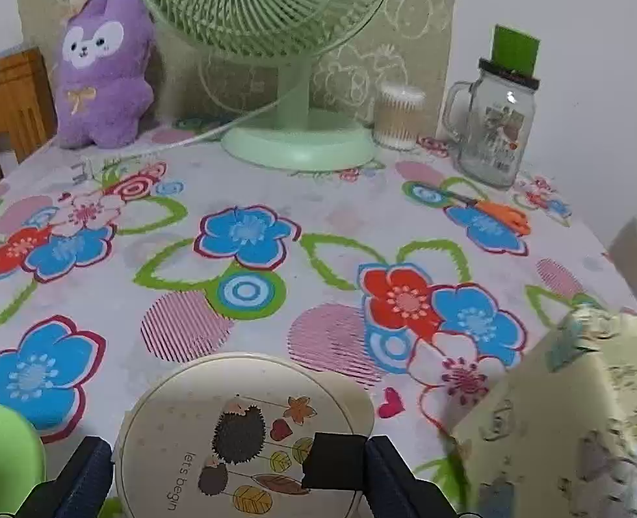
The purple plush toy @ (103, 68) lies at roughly 382 mm from the camera.
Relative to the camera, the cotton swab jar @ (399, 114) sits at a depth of 458 mm.
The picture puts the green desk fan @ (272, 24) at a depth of 285 mm.
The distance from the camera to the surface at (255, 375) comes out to 121 mm.
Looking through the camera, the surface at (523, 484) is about 109 mm away.
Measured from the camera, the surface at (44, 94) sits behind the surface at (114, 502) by 322 mm.
